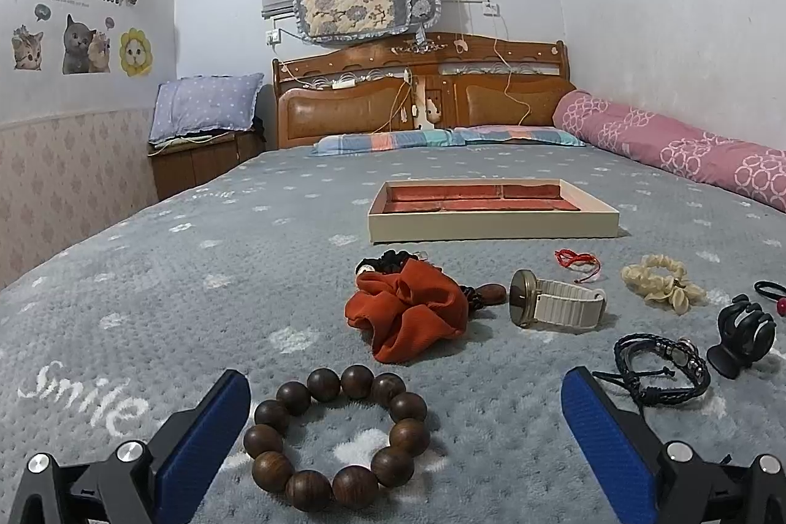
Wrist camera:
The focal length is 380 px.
Which is the closer of the two, the shallow beige tray or the cream scrunchie at (674, 289)?
The cream scrunchie
Estimate the orange scrunchie at (411, 309)'s real width, not how big it looks in the image. In millimeters, please. No need to be exact. Don't use digits.
Seventy-three millimetres
Which is further into the scene, the headboard or the orange scrunchie at (411, 309)?
The headboard
